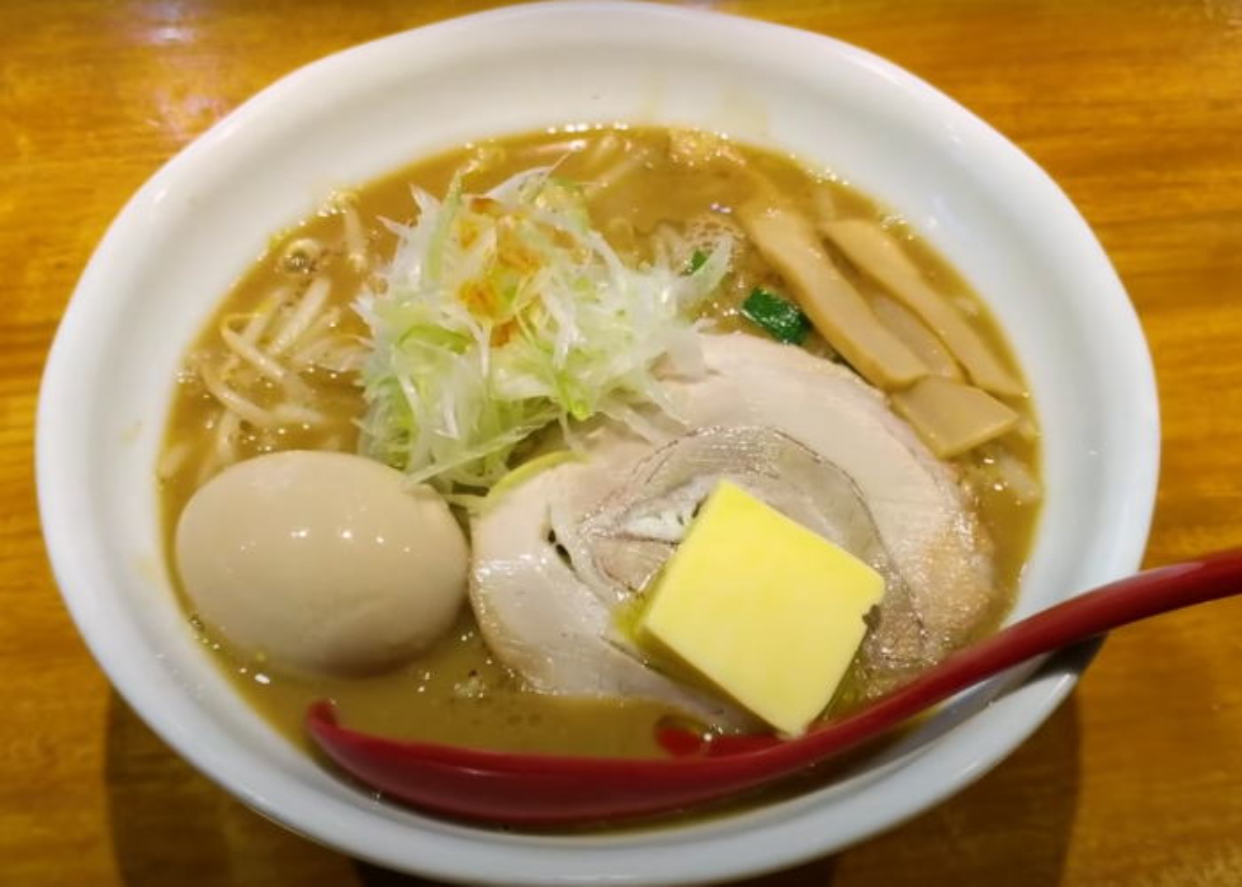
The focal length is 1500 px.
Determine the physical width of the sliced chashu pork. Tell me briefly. About 0.095m, judging by the image.
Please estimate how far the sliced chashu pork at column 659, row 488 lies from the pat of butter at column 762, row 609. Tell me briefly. About 0.042m.
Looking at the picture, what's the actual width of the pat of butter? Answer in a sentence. My estimate is 0.033m.
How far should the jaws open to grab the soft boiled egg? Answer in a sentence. That'd be about 0.040m.
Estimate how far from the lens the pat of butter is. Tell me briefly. About 0.263m from the camera.
